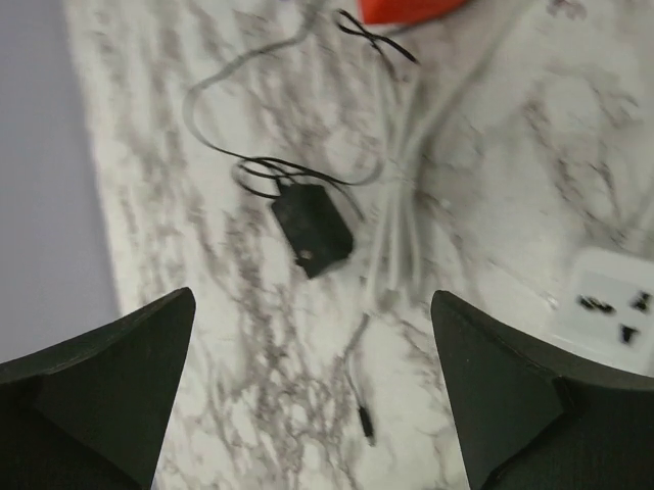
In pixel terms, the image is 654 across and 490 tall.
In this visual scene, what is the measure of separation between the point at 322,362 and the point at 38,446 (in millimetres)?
323

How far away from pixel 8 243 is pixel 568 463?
65.3cm

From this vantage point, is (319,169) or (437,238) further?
(319,169)

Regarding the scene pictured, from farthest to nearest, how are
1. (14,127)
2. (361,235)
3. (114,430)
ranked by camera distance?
(14,127), (361,235), (114,430)

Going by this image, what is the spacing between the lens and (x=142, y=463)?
108 mm

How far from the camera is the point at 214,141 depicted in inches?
16.89

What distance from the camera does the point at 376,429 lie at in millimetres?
355

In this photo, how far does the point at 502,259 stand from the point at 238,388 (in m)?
0.34

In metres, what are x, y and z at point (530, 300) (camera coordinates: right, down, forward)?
(0.133, 0.034, 0.263)

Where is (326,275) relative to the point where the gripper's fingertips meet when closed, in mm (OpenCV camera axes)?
(3, 4, 215)

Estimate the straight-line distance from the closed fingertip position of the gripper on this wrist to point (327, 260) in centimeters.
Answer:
15.6

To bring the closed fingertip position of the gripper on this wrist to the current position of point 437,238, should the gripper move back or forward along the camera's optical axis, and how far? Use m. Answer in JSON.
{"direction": "forward", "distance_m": 0.147}

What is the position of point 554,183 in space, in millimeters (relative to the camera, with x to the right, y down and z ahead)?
(139, -41, 246)

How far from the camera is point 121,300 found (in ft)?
2.01

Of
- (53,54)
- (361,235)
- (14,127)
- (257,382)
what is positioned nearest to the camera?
(361,235)

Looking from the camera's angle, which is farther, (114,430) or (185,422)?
(185,422)

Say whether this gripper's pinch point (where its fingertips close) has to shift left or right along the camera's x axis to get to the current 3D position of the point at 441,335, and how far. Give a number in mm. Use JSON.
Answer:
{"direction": "right", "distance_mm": 45}

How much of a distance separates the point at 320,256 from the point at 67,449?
0.24 meters

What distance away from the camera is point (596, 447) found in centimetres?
6.0

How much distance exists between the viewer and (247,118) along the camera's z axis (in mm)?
394

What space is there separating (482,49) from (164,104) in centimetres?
37.0

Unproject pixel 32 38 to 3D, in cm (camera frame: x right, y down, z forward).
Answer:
(-42.4, -30.1, 56.4)

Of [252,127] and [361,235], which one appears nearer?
[361,235]

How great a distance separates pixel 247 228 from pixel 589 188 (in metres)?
0.30

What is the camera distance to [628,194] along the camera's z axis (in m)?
0.23

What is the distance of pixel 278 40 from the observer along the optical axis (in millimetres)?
357

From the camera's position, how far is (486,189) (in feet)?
0.89
